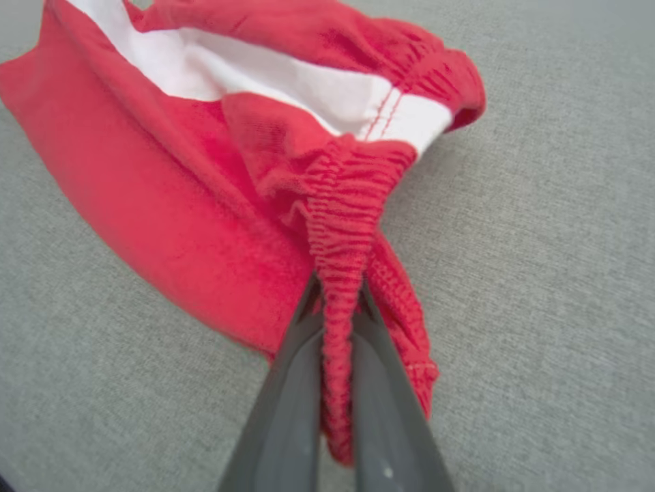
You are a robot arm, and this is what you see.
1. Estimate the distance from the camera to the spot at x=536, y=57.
21.2 centimeters
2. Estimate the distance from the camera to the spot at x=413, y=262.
14.0 centimeters
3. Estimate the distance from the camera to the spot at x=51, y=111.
18.5 centimeters
